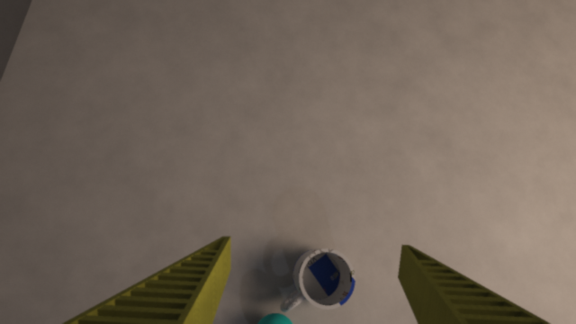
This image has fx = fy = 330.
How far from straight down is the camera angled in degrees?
17
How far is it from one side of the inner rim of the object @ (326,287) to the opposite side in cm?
7
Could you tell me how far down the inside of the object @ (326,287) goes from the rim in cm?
6
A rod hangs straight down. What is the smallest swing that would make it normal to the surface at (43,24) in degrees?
0
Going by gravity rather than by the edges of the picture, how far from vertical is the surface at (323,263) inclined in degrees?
90
